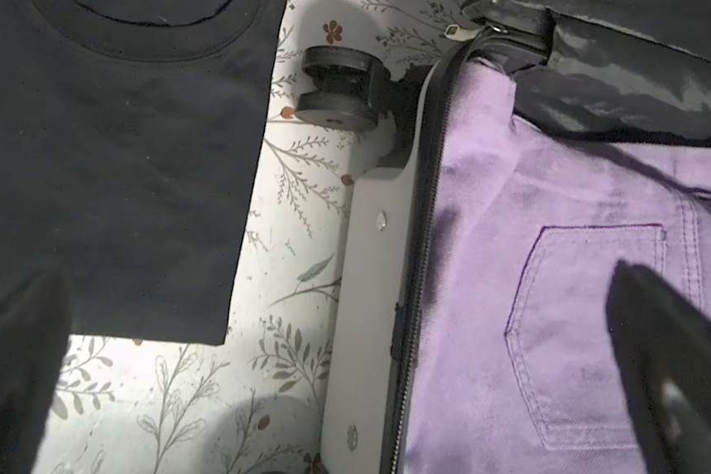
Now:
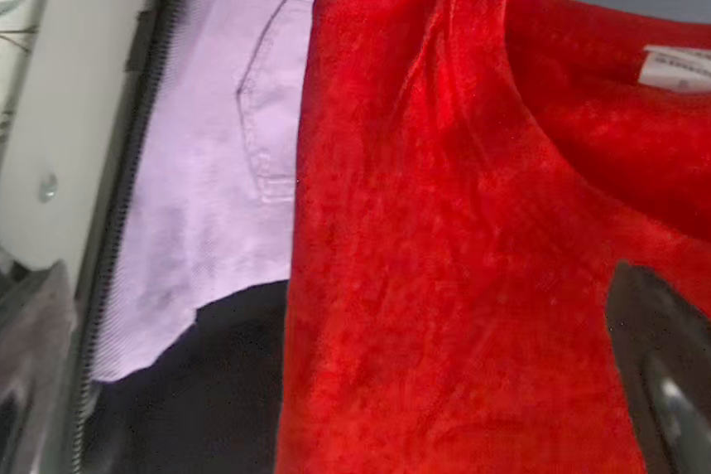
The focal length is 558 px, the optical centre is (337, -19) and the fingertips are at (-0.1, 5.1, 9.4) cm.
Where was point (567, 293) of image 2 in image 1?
out of view
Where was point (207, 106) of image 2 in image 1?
[476, 352]
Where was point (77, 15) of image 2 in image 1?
[361, 286]
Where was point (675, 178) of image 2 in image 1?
out of view
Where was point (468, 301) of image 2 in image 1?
out of view
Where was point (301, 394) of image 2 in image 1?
out of view
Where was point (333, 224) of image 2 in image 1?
out of view
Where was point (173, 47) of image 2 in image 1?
[427, 327]
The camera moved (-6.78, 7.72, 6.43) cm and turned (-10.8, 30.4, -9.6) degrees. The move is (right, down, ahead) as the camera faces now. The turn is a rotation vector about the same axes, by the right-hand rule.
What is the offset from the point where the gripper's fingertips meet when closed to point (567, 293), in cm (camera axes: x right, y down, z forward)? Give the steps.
Match in image 1: out of view, so can't triangulate
Depth by eye ~ 15.6 cm
Right of the camera ~ 6.4 cm
Down from the camera ~ 8.2 cm
From the fingertips = (right, down, depth) - fingertips = (6.4, 8.2, 15.6) - (-0.1, 5.1, 9.4) = (6.5, 3.1, 6.2) cm
Would the fingertips close on that exact spot? no
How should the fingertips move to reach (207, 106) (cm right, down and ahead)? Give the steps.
Match in image 1: (476, 352)
Lens distortion: small, but non-square pixels can throw off triangulation
Depth by eye ~ 29.7 cm
Right of the camera ~ -6.9 cm
Down from the camera ~ 6.2 cm
From the fingertips = (right, down, depth) - fingertips = (-6.9, 6.2, 29.7) - (-0.1, 5.1, 9.4) = (-6.8, 1.1, 20.3) cm
Would the fingertips close on that exact spot? no
